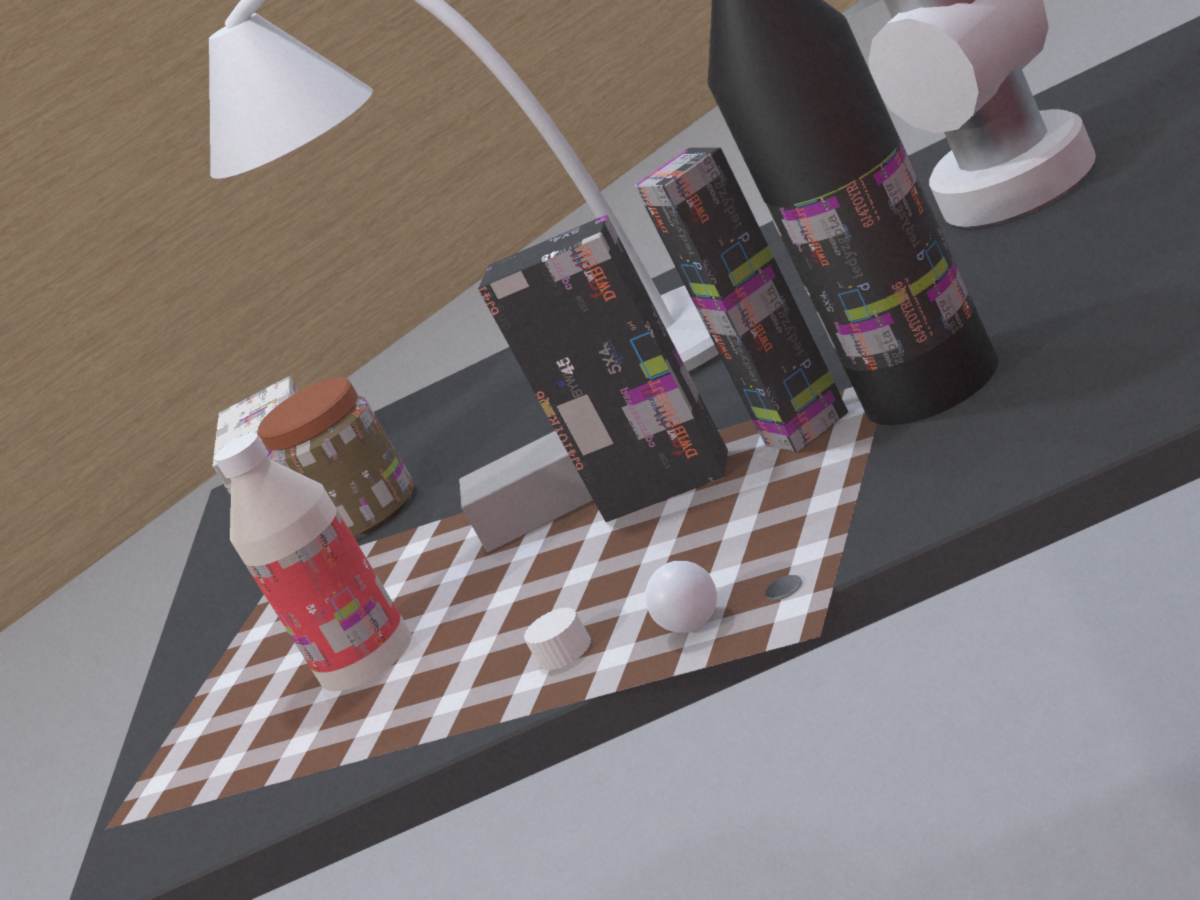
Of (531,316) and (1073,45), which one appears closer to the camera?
(531,316)

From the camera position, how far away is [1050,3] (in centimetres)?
494.7

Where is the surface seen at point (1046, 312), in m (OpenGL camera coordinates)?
(0.280, 0.086, -1.303)

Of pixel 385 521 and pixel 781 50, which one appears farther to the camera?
pixel 385 521

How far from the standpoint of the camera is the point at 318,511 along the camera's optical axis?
4.171 feet

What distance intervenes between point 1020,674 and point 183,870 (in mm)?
1578

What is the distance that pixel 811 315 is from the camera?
148.4 cm

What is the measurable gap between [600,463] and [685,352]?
0.639 feet

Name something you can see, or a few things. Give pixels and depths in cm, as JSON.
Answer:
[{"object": "coin", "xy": [783, 587], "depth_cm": 114.8}, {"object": "bottle", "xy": [310, 568], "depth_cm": 127.0}]

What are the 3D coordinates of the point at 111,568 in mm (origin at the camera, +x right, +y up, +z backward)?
(-1073, -260, -4573)

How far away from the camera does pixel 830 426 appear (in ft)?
4.282

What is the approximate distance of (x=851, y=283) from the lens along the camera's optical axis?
1.219 m

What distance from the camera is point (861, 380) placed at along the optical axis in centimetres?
126.1

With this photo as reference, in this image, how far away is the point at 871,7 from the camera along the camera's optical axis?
5.687 meters

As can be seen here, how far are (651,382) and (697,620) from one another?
20.1 cm

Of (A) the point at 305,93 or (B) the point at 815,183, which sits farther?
(A) the point at 305,93

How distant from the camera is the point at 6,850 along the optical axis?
353.8 centimetres

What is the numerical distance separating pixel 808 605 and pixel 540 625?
171 mm
